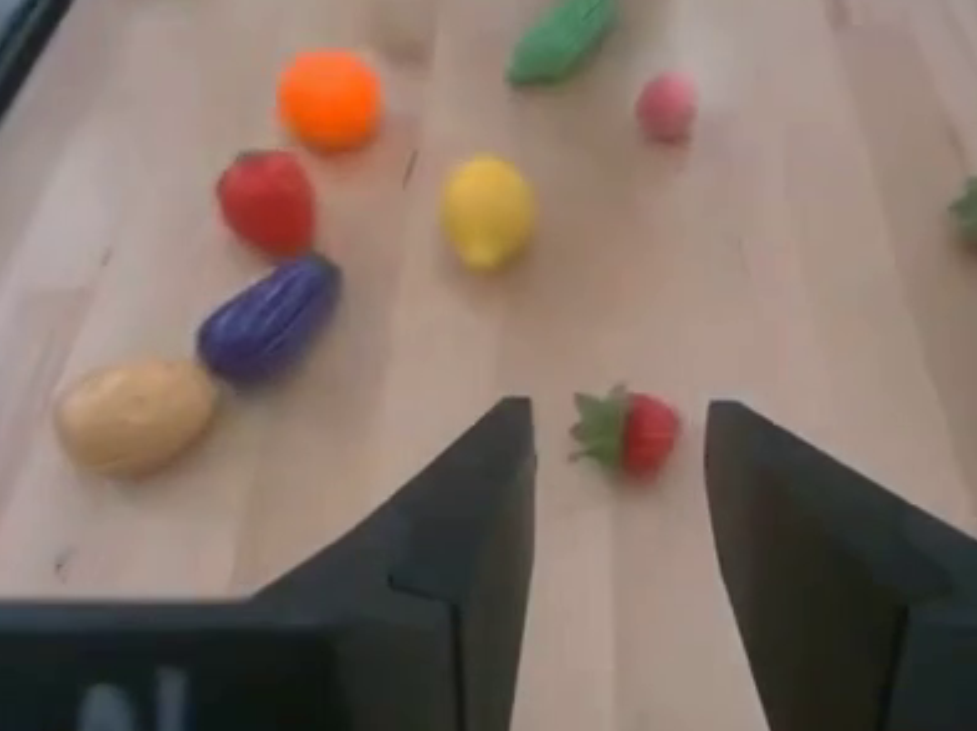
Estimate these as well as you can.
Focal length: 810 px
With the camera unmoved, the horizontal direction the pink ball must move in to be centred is left.
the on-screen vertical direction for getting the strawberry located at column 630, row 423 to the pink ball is up
